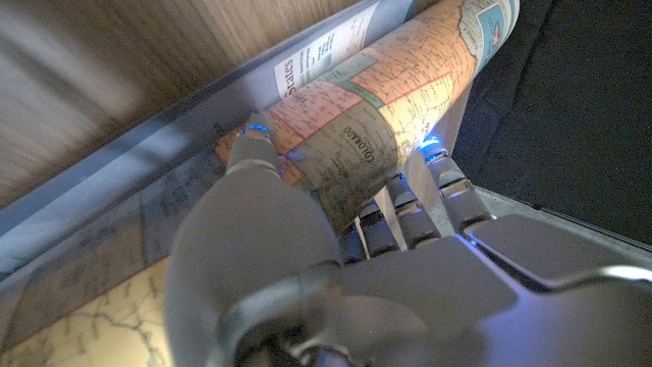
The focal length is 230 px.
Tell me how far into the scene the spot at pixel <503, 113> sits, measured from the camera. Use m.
0.650
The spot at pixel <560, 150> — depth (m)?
0.637
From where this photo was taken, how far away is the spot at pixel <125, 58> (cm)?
11.3
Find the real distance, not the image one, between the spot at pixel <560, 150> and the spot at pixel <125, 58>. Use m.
0.924
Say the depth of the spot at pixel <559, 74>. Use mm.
509
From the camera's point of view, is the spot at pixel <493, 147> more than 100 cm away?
No
